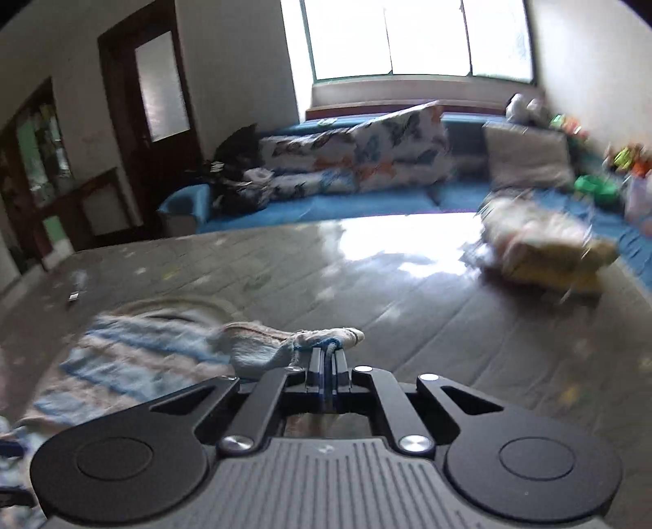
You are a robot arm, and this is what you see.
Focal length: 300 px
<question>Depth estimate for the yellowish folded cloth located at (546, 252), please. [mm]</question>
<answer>Its depth is about 253 mm.</answer>
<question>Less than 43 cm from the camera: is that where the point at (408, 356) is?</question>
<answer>Yes.</answer>
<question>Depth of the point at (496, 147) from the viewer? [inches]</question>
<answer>59.1 in.</answer>
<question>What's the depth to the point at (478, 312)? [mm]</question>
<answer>The point at (478, 312) sits about 263 mm away.</answer>
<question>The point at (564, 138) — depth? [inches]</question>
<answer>53.0 in.</answer>
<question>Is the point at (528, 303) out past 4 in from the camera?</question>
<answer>Yes.</answer>
